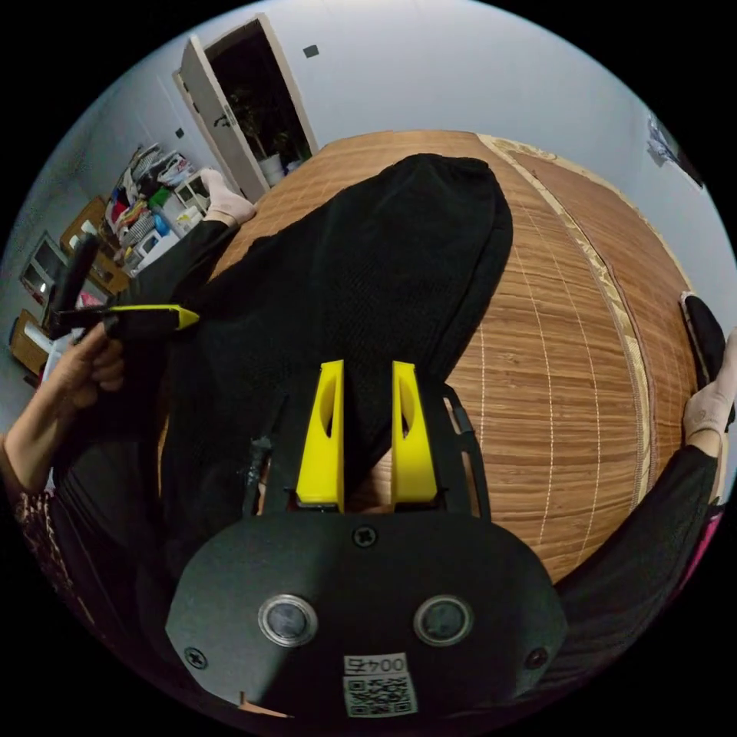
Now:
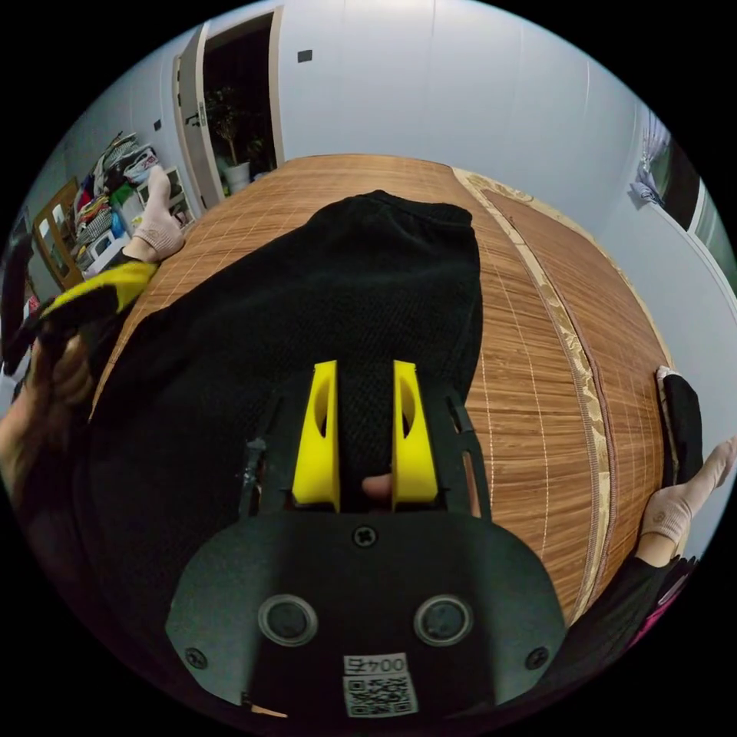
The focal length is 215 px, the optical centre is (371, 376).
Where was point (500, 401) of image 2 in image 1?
[531, 270]
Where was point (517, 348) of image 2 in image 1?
[541, 245]
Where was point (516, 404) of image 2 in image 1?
[544, 273]
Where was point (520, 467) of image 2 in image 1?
[555, 308]
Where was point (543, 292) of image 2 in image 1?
[561, 218]
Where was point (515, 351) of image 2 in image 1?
[539, 247]
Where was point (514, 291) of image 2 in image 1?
[536, 216]
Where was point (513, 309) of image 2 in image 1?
[535, 225]
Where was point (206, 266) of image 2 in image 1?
[293, 216]
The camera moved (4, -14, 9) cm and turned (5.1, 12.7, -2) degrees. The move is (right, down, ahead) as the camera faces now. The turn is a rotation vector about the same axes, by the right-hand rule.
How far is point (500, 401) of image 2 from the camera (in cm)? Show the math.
Same point in image 1: (531, 270)
Lens distortion: too large to triangulate
Depth by eye ≈ 19.0 cm
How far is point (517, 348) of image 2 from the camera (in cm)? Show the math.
Same point in image 1: (541, 245)
Lens distortion: too large to triangulate
Depth by eye ≈ 22.0 cm
